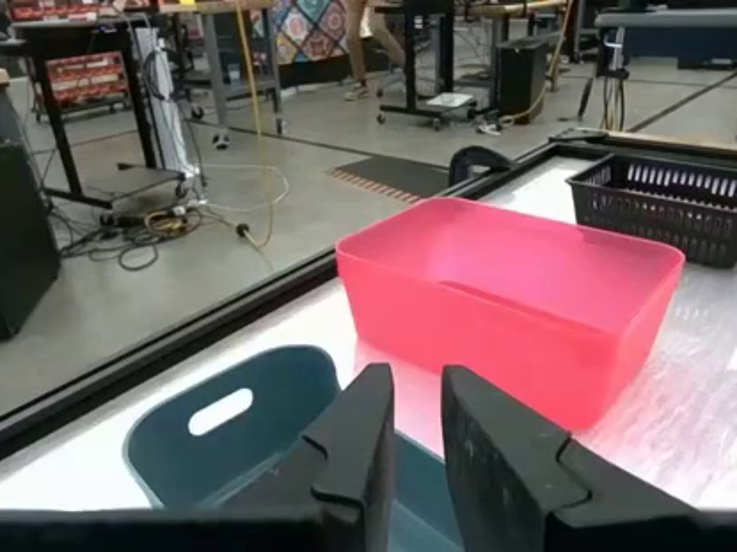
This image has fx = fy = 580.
The point at (405,171) is it farther from camera than the point at (430,23)? (Y/N)
Answer:
N
Length of the straight line joining the point at (430,23) and the point at (705,82)? No need to be exact. Use a full sentence.
Answer:
Between the point at (430,23) and the point at (705,82), the distance is 2.3 metres.
Where along the depth axis is the point at (363,318), counting from the camera? No need to be exact. Use a full sentence.
Answer:
Seen from the camera, the point at (363,318) lies at a depth of 0.4 metres.
Which is closer to where the photo was taken from, the point at (705,82) or the point at (109,41)? Use a full sentence.
Answer:
Between the point at (705,82) and the point at (109,41), the one that comes first in depth is the point at (109,41).
Need the closer of the point at (244,474) and the point at (556,112) to the camera. Use a full sentence.
Answer:
In the comparison between the point at (244,474) and the point at (556,112), the closer to the camera is the point at (244,474).
Tell me the distance between the point at (556,112) and the point at (244,474). No need to be exact. Use a full sentence.
Answer:
The point at (556,112) and the point at (244,474) sit about 4.8 metres from each other.
Give the 3D distance separating the point at (405,171) and the point at (363,318). No need to be exact. Use a full sentence.
Answer:
The segment joining the point at (405,171) and the point at (363,318) has a length of 3.3 metres.
